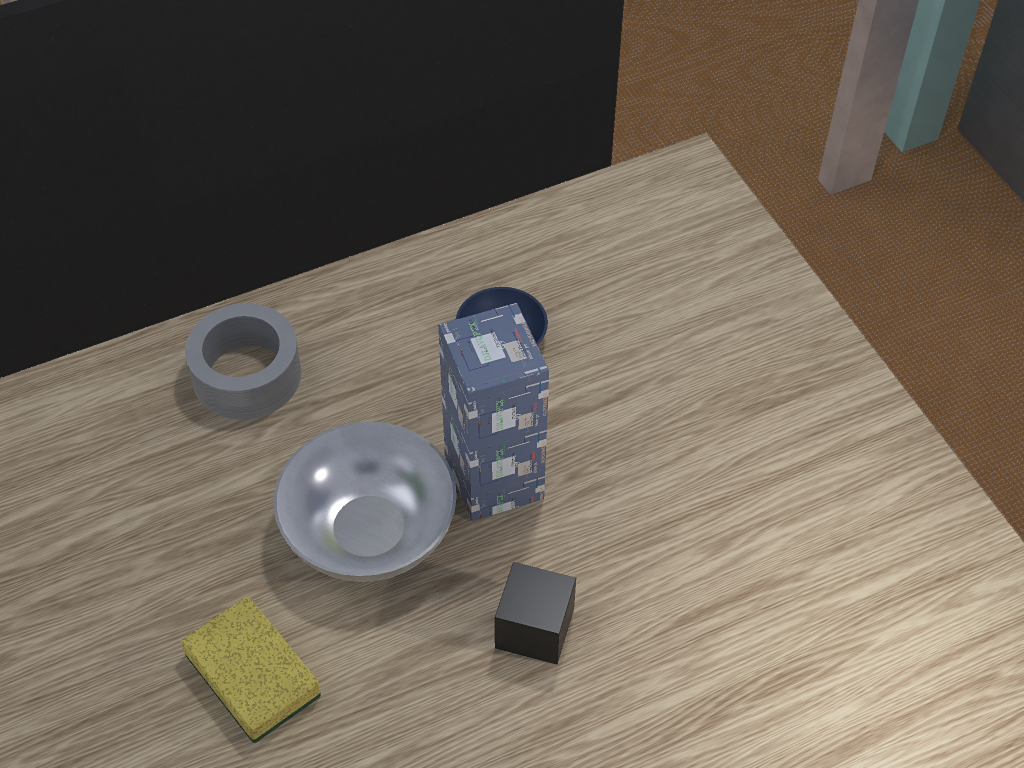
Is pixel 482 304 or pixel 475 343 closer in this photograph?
pixel 475 343

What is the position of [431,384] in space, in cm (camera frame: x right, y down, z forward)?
(-8.1, 0.1, 160.6)

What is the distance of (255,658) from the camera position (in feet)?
4.565

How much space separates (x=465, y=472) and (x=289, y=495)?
0.167 meters

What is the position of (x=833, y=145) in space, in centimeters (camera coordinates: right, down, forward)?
(60.0, -44.5, 298.2)

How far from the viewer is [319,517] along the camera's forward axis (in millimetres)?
1503

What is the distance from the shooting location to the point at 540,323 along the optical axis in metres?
1.631

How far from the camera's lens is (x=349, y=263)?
170.1 cm

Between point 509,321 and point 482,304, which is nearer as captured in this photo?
point 509,321

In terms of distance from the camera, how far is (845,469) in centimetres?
154.7

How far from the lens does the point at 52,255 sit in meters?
1.826

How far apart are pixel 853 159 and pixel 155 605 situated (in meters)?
1.929

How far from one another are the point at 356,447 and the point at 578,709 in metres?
0.330

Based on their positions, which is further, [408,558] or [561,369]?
[561,369]

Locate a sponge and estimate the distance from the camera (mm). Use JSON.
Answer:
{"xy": [251, 669], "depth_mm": 1385}

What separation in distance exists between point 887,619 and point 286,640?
21.40 inches

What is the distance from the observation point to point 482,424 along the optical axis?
1389 millimetres

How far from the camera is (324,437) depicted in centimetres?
150.3
